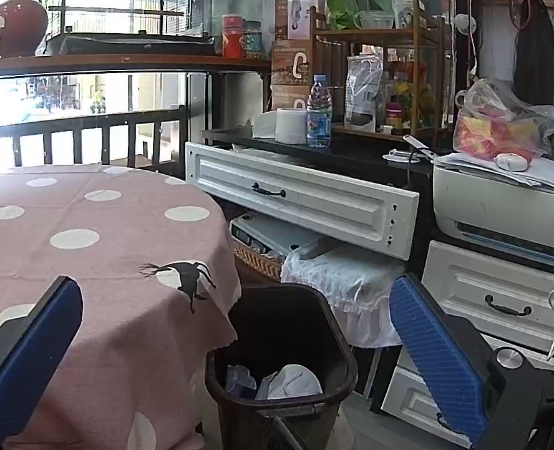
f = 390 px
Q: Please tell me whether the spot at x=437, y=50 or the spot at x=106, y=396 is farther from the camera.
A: spot at x=437, y=50
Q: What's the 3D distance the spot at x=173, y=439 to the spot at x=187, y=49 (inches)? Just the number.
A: 48.1
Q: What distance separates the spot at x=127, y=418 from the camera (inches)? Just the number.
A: 11.9
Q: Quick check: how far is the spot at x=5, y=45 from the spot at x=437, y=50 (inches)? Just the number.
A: 53.1
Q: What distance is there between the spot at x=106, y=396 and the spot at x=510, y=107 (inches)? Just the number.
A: 33.8
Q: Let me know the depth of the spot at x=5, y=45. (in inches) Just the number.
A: 34.8
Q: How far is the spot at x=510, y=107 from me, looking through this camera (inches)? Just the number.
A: 27.3
